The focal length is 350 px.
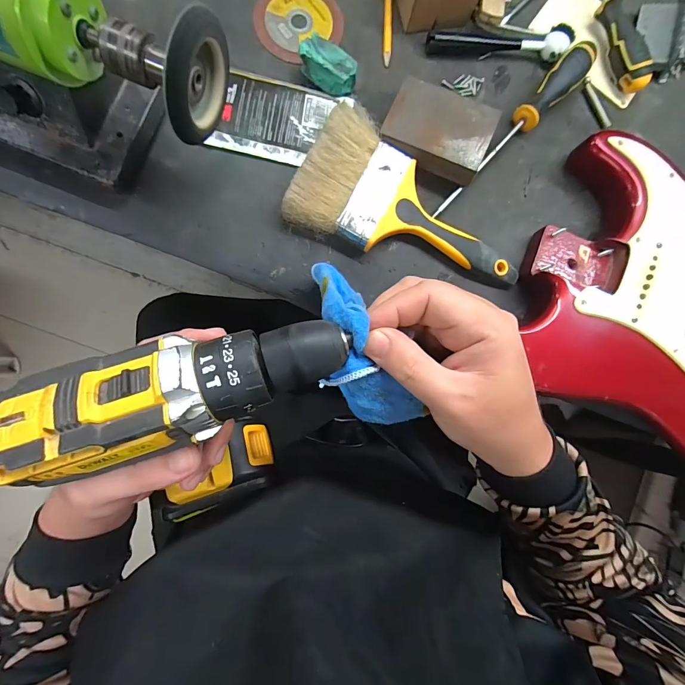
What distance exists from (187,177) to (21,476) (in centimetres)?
27.8

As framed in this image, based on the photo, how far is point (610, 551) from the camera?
27.1 cm

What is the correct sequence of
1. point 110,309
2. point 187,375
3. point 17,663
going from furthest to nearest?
1. point 110,309
2. point 17,663
3. point 187,375

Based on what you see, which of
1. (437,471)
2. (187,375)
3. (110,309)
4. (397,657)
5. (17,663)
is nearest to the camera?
(187,375)

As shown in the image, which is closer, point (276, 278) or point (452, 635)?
point (452, 635)

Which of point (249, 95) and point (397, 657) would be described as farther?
point (249, 95)

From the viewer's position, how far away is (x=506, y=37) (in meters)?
0.374

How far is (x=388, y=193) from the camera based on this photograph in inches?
12.78

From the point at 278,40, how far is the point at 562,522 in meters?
0.506

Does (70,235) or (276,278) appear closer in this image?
(276,278)

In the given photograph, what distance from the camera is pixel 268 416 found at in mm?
430

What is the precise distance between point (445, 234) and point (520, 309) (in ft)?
0.364

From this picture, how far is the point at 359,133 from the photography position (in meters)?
0.324

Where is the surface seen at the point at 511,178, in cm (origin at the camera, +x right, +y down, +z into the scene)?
(18.0, -17.4, 37.1)

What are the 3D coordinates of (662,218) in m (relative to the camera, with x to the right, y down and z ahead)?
(0.302, -0.117, 0.330)

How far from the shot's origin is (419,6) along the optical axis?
0.343m

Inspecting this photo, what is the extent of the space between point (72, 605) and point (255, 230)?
341 mm

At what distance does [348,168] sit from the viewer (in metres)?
0.320

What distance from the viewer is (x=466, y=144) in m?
0.330

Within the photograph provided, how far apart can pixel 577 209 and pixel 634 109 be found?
14.6 cm

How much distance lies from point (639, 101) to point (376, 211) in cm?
34.9

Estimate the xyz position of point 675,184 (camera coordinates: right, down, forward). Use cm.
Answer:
(31.9, -15.1, 33.5)

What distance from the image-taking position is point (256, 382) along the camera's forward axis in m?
0.187
